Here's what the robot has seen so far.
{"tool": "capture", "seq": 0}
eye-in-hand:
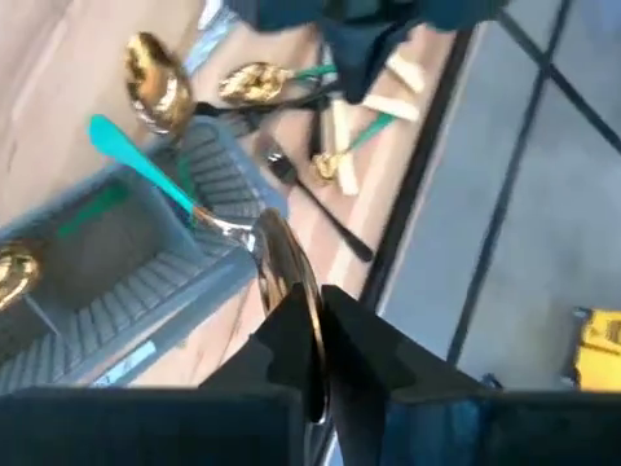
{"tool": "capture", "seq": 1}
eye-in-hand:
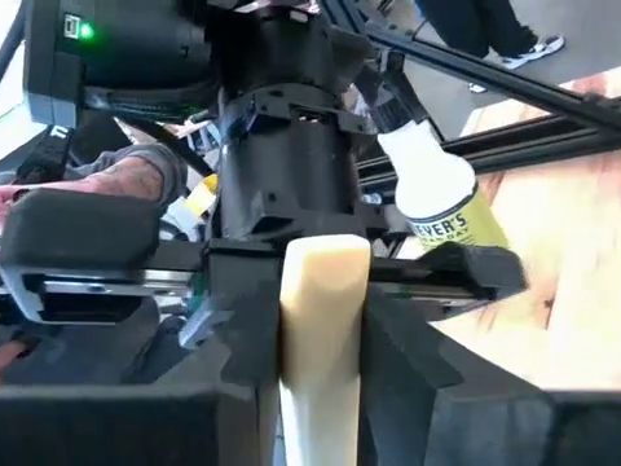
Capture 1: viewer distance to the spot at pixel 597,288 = 36 cm
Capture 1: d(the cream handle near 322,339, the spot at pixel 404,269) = 8 cm
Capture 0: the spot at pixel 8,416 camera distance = 3 cm
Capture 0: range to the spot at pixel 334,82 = 49 cm
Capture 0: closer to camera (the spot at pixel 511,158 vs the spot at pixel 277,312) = the spot at pixel 277,312
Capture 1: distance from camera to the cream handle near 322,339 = 9 cm
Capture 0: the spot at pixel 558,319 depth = 205 cm
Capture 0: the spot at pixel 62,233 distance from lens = 35 cm
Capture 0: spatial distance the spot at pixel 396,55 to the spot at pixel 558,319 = 195 cm
